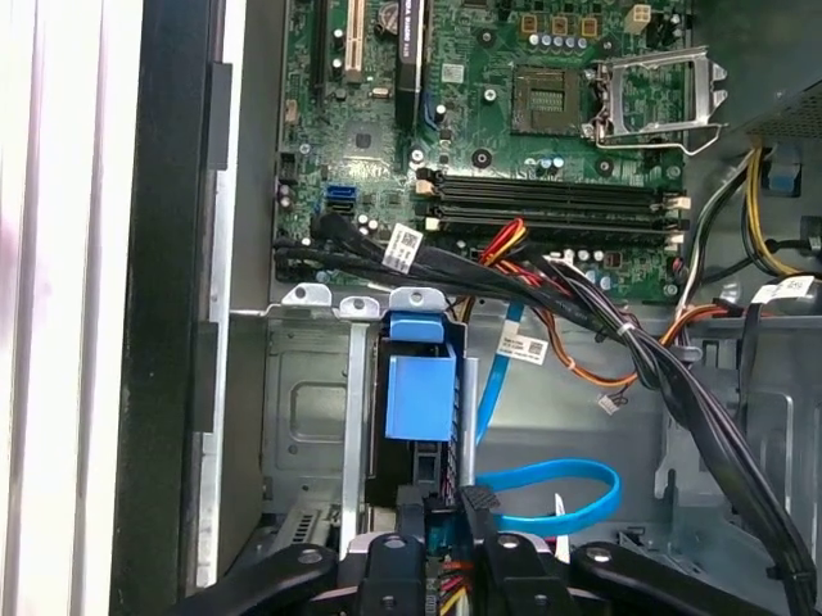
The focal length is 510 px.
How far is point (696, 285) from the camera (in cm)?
29.9
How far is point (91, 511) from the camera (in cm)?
30.9
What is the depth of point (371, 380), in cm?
16.6
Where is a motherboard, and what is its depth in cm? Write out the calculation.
Pixel: (441, 116)
Edges: (280, 148), (681, 150)
Size in the image = sqrt((681 - 280)^2 + (150 - 148)^2) = 401 px
True size ≈ 24.0 cm
Depth = focal length * true size / size in the image = 510 * 24.0 / 401 = 30.5 cm
